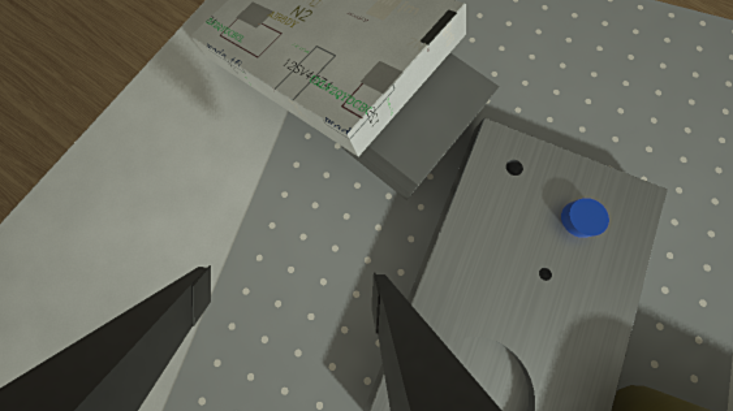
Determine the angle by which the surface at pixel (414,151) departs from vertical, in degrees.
90 degrees
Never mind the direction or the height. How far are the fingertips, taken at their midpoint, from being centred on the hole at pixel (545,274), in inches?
4.9 inches
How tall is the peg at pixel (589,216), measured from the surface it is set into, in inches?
0.3 inches
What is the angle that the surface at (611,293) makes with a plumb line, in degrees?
90 degrees
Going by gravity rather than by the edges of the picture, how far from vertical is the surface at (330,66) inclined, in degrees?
70 degrees
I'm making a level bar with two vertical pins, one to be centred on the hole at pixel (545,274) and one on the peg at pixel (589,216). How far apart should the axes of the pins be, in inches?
1.4 inches
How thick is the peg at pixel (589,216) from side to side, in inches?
0.8 inches
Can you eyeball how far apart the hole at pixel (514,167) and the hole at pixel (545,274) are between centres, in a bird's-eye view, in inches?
2.3 inches
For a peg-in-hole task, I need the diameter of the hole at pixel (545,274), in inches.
0.3 inches
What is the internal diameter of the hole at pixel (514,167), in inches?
0.4 inches
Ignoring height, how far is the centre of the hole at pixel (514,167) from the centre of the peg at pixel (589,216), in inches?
1.7 inches
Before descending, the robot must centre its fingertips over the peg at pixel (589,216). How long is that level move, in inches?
6.0 inches
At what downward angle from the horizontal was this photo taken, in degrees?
80 degrees
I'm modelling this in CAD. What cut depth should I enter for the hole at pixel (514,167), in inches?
0.6 inches
